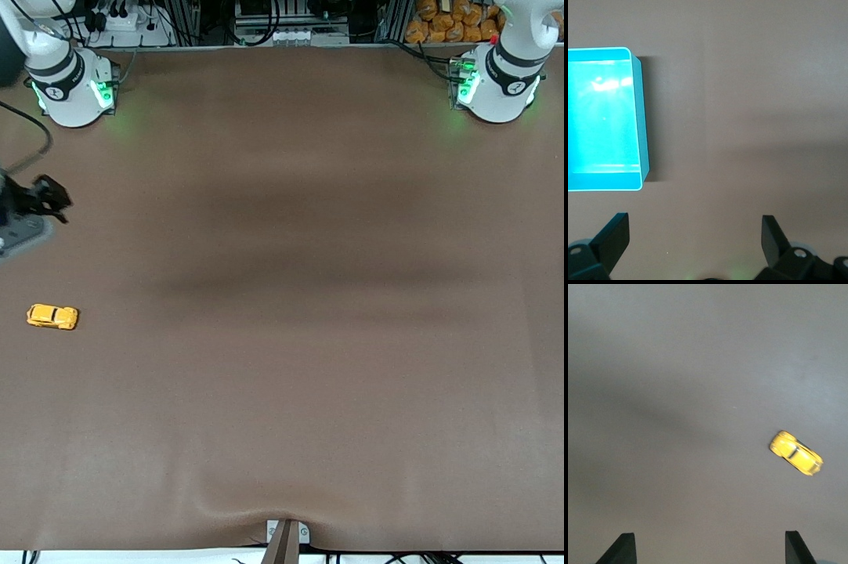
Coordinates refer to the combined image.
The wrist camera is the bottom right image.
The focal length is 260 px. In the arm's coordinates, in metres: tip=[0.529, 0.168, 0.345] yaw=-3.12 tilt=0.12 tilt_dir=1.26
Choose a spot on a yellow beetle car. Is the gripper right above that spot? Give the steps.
Yellow beetle car: at (797, 453)
Spot straight below the gripper: (728, 432)
Offset right in the image ≈ 0.129 m
Offset up in the image ≈ -0.035 m
Image right, in the arm's axes = (cos(yaw), sin(yaw)) = (cos(-3.12), sin(-3.12)) = (-1.000, -0.022)
Image up, in the arm's axes = (-sin(yaw), cos(yaw)) = (0.022, -1.000)
Move = offset right * image right + offset up * image up = 0.129 * (-1.000, -0.022) + (-0.035) * (0.022, -1.000) = (-0.130, 0.032) m
Target = tip + move = (0.529, 0.168) + (-0.130, 0.032) = (0.399, 0.200) m
Length of the move = sqrt((-0.130)^2 + 0.032^2) = 0.134 m
Lined up (within 0.02 m)? 0.134 >= 0.02, so no
